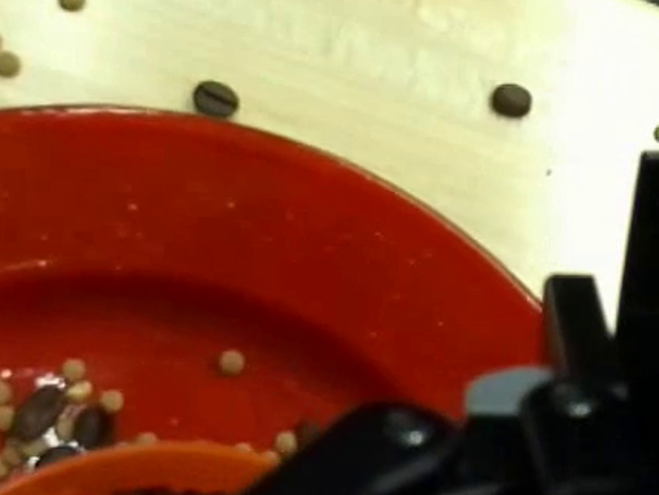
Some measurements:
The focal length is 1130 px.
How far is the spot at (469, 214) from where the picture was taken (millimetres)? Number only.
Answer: 288
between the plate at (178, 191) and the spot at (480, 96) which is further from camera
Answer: spot at (480, 96)
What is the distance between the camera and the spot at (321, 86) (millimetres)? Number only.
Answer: 289
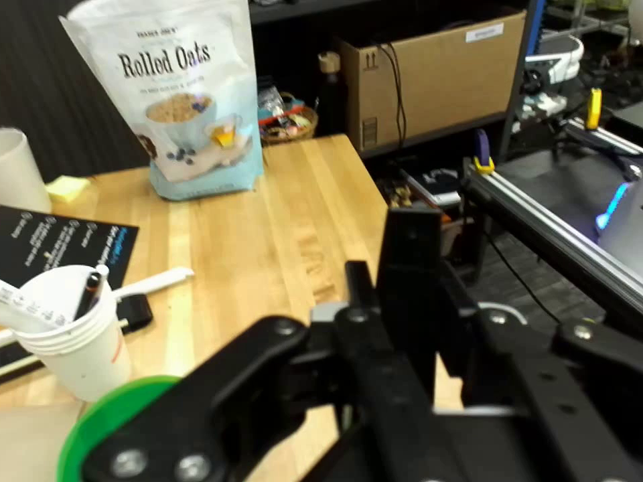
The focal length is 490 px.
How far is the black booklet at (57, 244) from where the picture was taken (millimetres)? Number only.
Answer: 610
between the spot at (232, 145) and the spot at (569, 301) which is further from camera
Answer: spot at (569, 301)
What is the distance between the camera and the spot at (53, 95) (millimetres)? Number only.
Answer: 934
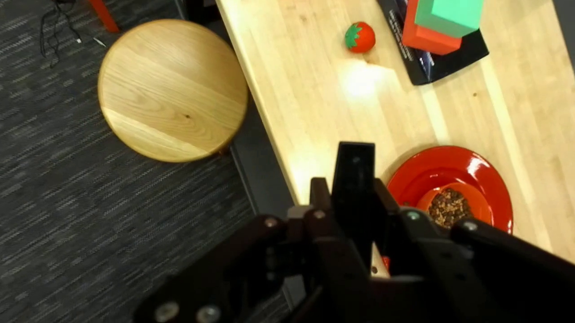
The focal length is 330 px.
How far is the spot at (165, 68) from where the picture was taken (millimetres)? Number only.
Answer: 767
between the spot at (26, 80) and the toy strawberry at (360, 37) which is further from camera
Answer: spot at (26, 80)
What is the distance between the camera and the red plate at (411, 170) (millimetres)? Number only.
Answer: 532
